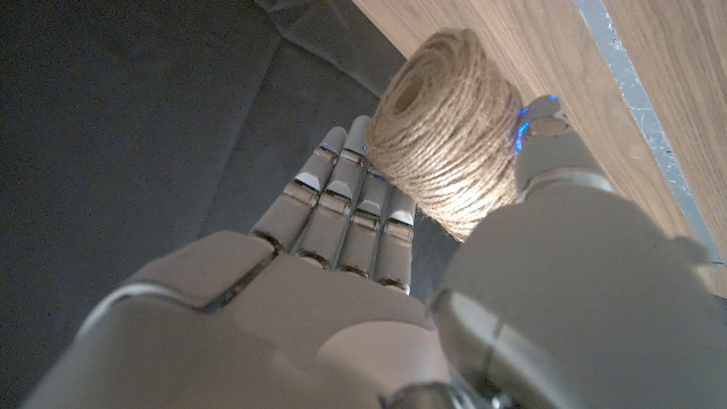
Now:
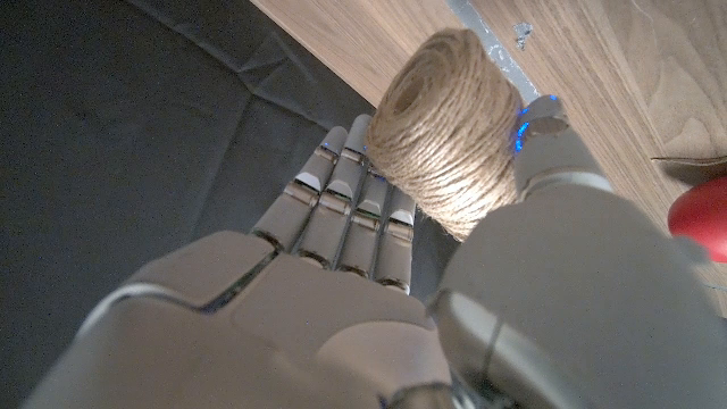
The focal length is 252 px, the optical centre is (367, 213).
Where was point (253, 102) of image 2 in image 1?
[283, 47]
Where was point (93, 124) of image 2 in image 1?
[122, 60]
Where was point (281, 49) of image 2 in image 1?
out of view
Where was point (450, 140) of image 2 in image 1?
moved
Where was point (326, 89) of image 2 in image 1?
[359, 36]
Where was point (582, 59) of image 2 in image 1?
out of view
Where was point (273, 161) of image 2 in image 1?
[301, 113]
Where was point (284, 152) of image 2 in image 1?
[313, 104]
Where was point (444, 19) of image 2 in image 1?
out of view
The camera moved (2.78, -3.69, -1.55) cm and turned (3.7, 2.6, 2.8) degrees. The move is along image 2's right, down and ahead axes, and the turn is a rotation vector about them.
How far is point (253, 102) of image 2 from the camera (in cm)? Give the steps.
In image 1: (283, 47)
Lens distortion: small, but non-square pixels can throw off triangulation
Estimated depth ≈ 41.0 cm
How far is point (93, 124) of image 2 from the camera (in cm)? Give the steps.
In image 1: (122, 60)
Lens distortion: small, but non-square pixels can throw off triangulation
Estimated depth ≈ 34.6 cm
